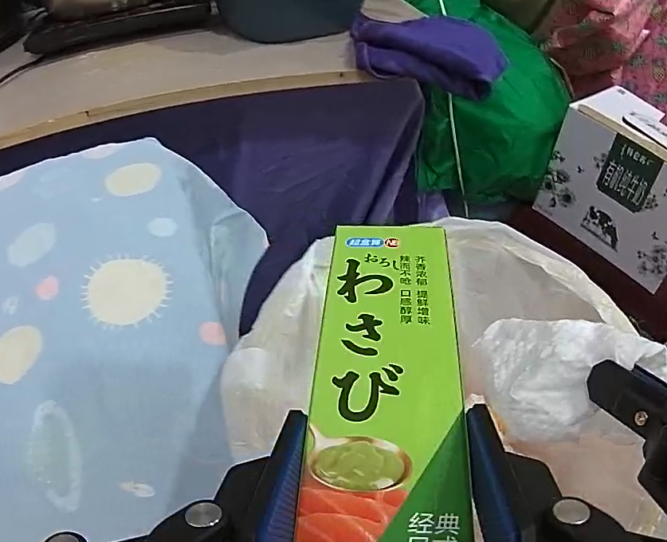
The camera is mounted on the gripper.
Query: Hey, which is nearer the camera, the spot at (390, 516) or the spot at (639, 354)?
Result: the spot at (390, 516)
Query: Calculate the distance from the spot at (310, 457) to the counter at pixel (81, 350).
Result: 0.239 metres
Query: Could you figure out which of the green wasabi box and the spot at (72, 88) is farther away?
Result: the spot at (72, 88)
